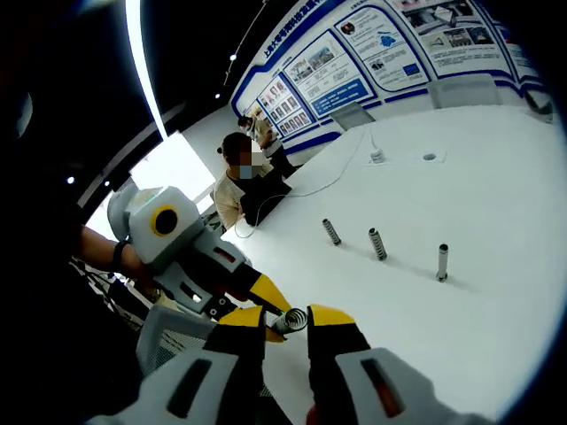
The camera is separated from pixel <361, 165> by 57.0 cm.
As the crow flies, pixel <286, 364> to pixel <410, 343> is 16.3 cm.
Checking pixel <198, 188> against pixel <410, 343>, the one with less depth is pixel <410, 343>.
Pixel <402, 312> has a depth from the camera of 17.4 cm.
Comparing pixel <286, 364> with pixel <186, 222>, the nearer to the camera is pixel <186, 222>.
Looking through the camera, pixel <300, 155> is about 378.5 cm away.
